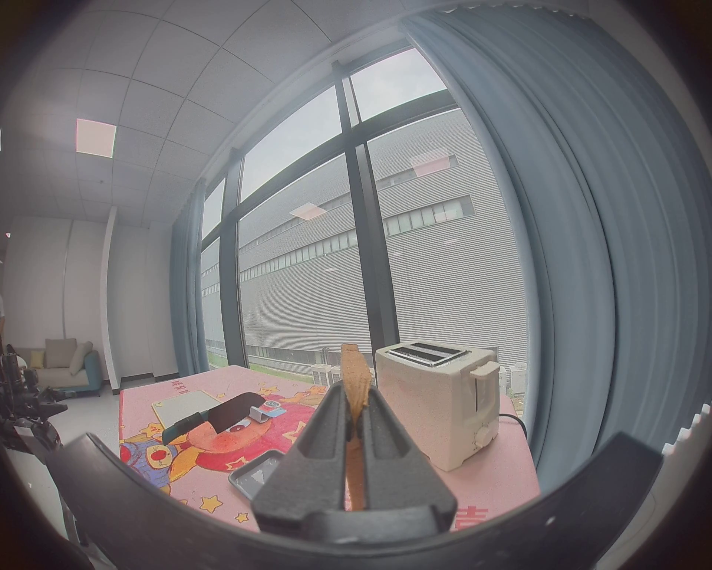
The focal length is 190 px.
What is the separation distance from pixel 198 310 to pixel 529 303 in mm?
2633

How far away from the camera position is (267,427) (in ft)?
1.148

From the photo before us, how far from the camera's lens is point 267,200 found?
1436 millimetres

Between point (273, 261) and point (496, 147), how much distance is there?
1425mm

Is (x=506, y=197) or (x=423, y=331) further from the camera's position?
(x=423, y=331)

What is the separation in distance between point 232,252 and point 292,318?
3.268 feet

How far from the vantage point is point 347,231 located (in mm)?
1039

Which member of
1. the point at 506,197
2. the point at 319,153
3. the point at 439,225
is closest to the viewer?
the point at 506,197

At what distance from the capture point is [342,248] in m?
1.058

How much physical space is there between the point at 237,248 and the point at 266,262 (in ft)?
1.829

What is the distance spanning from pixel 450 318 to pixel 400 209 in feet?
1.751

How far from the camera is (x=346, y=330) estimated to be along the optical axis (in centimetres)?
104.2

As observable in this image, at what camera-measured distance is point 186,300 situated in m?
1.784

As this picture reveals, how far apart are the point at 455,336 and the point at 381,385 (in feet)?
1.687

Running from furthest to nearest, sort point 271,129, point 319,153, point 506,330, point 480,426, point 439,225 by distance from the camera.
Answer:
1. point 271,129
2. point 319,153
3. point 439,225
4. point 506,330
5. point 480,426

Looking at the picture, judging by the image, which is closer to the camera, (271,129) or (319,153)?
(319,153)

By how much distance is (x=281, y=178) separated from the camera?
129.7cm

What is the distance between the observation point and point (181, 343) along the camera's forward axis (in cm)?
174.7

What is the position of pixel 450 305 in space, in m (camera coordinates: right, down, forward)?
(0.390, 0.082, 0.735)

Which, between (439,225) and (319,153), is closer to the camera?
(439,225)

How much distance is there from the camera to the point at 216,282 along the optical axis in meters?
1.802

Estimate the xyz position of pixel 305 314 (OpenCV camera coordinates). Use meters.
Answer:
(-0.321, 0.188, 1.201)

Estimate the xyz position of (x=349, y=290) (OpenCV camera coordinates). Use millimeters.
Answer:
(-29, 29, 1031)
